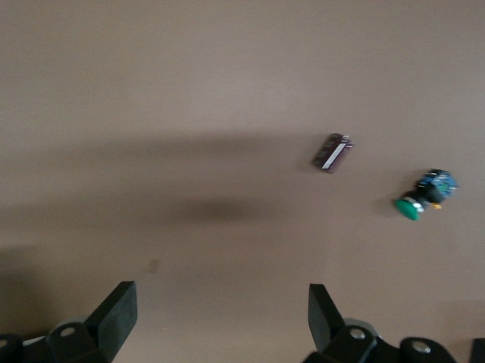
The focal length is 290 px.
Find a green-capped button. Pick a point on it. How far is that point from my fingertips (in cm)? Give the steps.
Where the fingertips would meet: at (225, 289), depth: about 16.4 cm
Green-capped button: at (424, 196), depth: about 41.8 cm
Forward = object depth - fingertip depth = 41.8 - 16.4 = 25.4 cm
Right of the fingertips: about 27.0 cm
Down from the fingertips: about -4.0 cm
Straight-line distance = sqrt(forward^2 + right^2 + down^2) = sqrt(25.4^2 + 27.0^2 + (-4.0)^2) = 37.3 cm
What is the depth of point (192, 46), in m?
0.38
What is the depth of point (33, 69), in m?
0.38
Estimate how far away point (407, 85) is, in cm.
40.3
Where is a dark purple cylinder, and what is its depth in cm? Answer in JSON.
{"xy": [331, 153], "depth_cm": 39.9}
